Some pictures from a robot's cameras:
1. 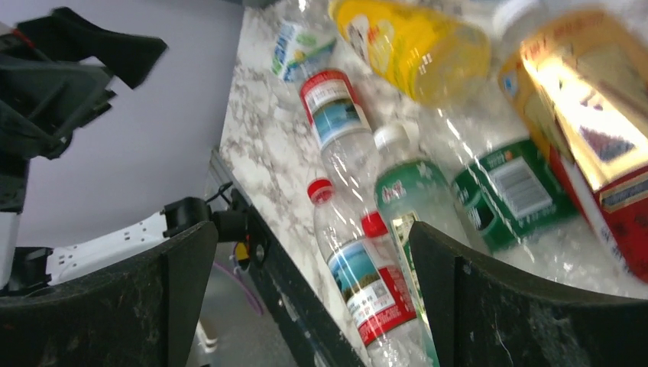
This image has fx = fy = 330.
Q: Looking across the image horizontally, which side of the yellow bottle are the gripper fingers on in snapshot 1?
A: Left
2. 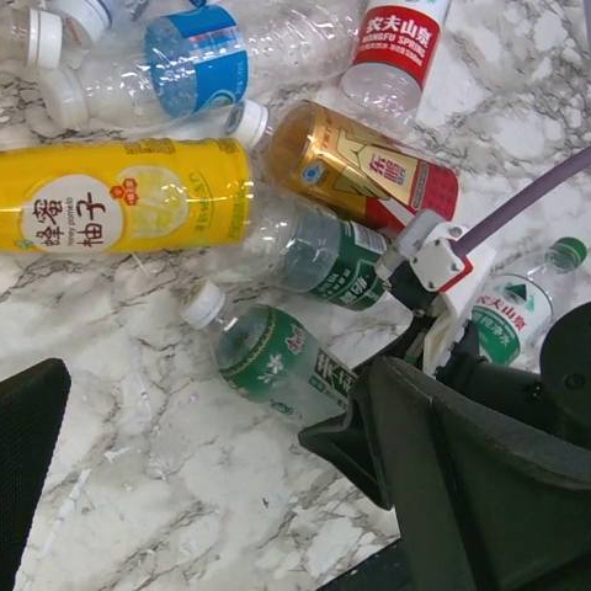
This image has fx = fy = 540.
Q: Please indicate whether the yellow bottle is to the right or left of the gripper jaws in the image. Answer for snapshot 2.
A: Left
